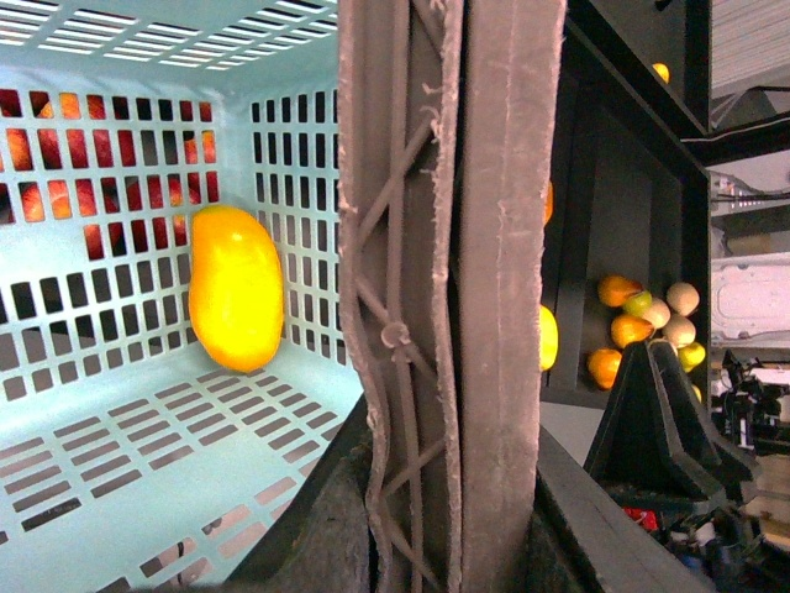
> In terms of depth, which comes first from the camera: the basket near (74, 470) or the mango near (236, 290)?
Weighing the basket near (74, 470) against the mango near (236, 290) for camera distance, the nearer is the basket.
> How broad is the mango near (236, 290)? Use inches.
Measured across, the mango near (236, 290) comes to 2.4 inches.
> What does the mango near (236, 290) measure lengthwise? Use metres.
Along its longest axis, the mango near (236, 290) measures 0.113 metres.
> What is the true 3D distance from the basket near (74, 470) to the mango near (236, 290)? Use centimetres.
The estimated distance from the mango near (236, 290) to the basket near (74, 470) is 13.3 centimetres.
